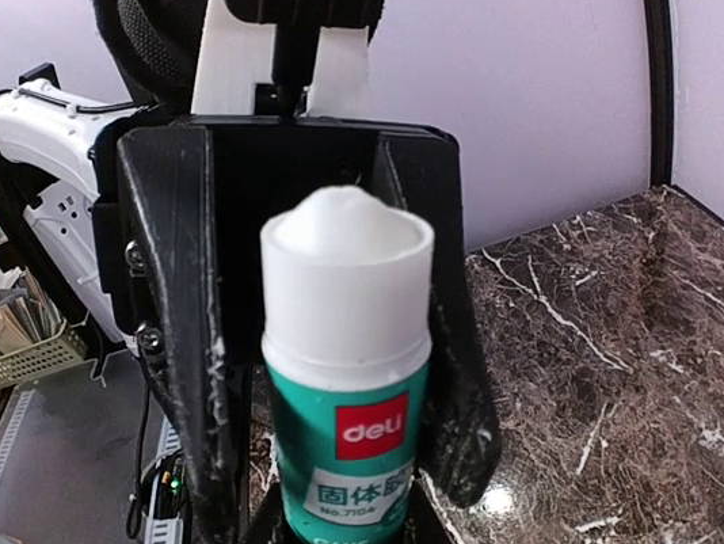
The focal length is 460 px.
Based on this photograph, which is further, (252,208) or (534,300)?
(534,300)

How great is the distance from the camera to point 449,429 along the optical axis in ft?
0.20

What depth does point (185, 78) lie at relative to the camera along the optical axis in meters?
0.15

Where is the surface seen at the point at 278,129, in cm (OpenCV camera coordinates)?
(-1.9, -3.3, 10.4)

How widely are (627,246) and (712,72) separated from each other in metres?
0.29

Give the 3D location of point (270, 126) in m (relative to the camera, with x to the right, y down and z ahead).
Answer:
(-0.021, -0.034, 0.103)

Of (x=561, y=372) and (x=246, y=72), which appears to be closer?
(x=246, y=72)

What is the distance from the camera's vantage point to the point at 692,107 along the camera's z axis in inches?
21.96

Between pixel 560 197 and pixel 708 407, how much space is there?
1.350 ft

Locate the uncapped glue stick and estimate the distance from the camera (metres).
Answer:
(345,402), 0.055 metres

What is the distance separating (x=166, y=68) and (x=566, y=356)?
1.541 ft

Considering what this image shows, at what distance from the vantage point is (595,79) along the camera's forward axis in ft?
1.93

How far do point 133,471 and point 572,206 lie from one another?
2.457 feet

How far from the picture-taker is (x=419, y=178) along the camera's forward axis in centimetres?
9.7

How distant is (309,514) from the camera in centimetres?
6.5

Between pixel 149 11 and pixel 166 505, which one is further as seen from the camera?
pixel 166 505

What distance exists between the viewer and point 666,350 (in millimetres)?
430

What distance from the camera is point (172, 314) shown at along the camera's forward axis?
63 millimetres
